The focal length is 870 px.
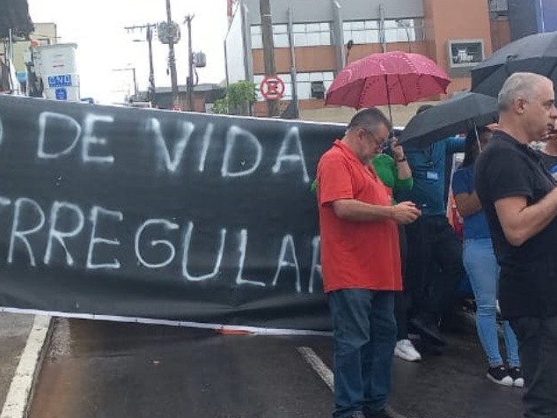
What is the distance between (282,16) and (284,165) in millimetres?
44178

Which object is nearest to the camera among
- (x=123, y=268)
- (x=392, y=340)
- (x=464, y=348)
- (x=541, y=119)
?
(x=541, y=119)

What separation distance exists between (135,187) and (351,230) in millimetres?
1811

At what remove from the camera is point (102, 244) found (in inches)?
233

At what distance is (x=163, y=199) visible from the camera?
613 centimetres

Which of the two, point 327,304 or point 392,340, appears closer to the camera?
point 392,340

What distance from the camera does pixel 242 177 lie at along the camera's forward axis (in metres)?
6.37

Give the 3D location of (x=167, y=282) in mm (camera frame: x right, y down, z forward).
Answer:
(-789, 515, 6094)

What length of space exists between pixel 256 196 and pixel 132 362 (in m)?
1.64

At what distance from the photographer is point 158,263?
6060 mm

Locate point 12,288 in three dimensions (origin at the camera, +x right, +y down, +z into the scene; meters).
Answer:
(-1.78, 0.53, 5.68)

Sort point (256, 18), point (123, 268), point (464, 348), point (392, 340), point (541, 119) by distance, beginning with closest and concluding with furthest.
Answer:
point (541, 119) → point (392, 340) → point (123, 268) → point (464, 348) → point (256, 18)

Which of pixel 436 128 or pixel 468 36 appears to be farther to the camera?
pixel 468 36

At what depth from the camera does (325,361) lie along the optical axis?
6.75 meters

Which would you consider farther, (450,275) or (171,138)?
(450,275)

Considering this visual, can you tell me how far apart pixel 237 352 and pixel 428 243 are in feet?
6.30

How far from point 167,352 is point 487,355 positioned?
2.45m

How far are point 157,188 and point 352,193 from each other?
1756 mm

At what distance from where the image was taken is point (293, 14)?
5036 centimetres

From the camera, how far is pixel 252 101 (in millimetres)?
35351

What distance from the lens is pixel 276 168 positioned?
6.47 metres

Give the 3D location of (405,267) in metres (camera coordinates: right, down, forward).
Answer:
(0.93, 0.45, 6.73)

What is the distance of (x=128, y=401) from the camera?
5612mm
